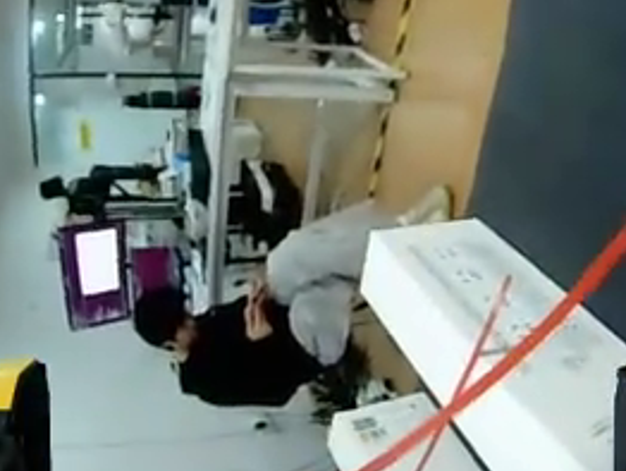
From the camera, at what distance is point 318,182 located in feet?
9.397

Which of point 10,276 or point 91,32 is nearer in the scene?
point 10,276

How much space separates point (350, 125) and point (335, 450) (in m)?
2.113

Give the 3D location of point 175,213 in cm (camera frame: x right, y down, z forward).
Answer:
(-90.2, -12.6, 323.4)

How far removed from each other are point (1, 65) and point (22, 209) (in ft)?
5.187

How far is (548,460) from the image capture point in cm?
23.0

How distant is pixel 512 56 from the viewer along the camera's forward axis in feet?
1.220

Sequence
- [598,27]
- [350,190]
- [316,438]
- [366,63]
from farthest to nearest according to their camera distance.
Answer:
[316,438]
[350,190]
[366,63]
[598,27]

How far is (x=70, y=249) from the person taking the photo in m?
2.267

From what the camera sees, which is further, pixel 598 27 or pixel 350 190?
pixel 350 190

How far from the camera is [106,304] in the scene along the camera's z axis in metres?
2.525

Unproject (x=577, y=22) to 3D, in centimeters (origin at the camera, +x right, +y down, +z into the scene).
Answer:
(19.0, -14.6, 30.1)

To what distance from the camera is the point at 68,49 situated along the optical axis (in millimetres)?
5133

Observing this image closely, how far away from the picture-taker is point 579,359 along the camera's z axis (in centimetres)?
28.2

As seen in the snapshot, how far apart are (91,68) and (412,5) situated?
476.3cm

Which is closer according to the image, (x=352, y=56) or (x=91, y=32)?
(x=352, y=56)

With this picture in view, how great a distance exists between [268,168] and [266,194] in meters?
0.444

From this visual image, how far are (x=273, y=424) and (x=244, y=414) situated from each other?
0.190 m

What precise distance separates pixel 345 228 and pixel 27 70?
5167mm

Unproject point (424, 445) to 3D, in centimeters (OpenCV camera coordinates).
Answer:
(10.9, 21.8, 47.6)

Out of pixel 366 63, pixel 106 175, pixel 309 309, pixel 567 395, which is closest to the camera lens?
pixel 567 395

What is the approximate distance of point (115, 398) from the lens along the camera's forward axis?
2982 millimetres

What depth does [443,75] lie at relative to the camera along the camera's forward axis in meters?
1.703
